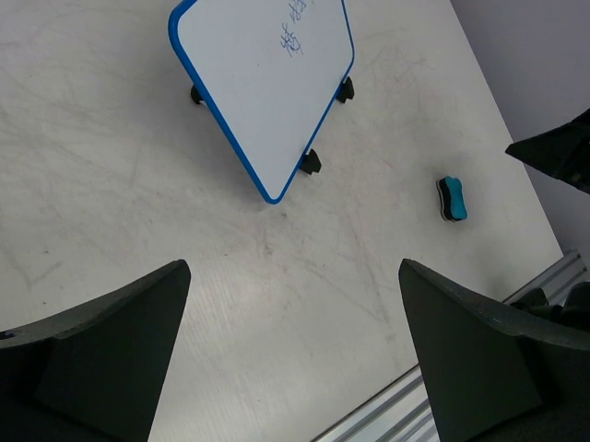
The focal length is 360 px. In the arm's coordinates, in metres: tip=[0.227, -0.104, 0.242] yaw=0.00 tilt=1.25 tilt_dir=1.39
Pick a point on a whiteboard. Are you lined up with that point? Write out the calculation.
Whiteboard: pixel (263, 87)
Going straight down, the gripper lands at: (181, 314)
Error right in the picture ≈ 0.040 m
Error up in the picture ≈ 0.212 m
Picture right, in the arm's axes = (cos(yaw), sin(yaw)) = (cos(0.00), sin(0.00)) = (1.000, 0.000)
Picture up, in the arm's axes = (-sin(yaw), cos(yaw)) = (0.000, 1.000)
Move = error right × picture right + error up × picture up = 0.040 × (1.000, 0.000) + 0.212 × (0.000, 1.000) = (0.040, 0.212) m
Target = tip + move = (0.227, -0.104) + (0.040, 0.212) = (0.267, 0.108) m
Distance to move = √(0.040² + 0.212²) = 0.216 m
Lined up (within 0.02 m)? 0.216 ≥ 0.02, so no
